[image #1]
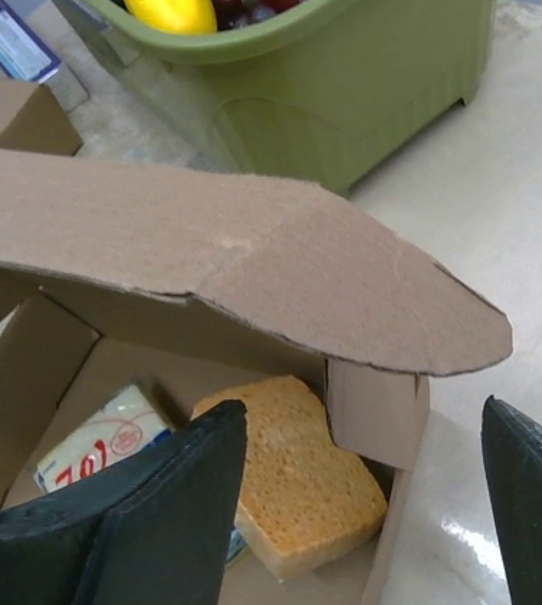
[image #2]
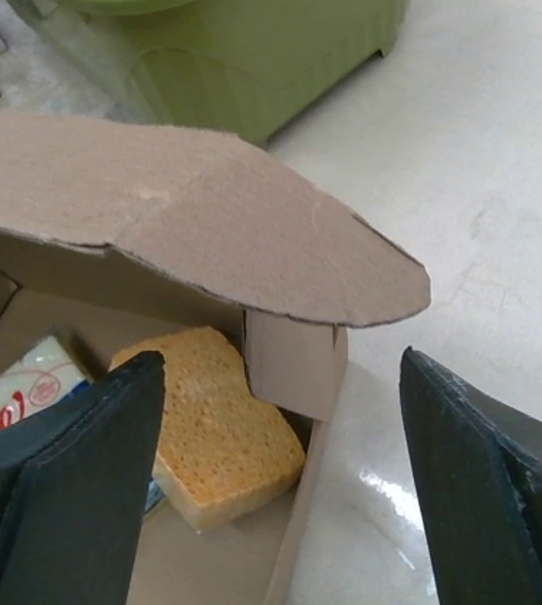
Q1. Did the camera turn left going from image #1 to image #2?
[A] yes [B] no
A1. B

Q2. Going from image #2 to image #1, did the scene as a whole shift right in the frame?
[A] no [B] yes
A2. B

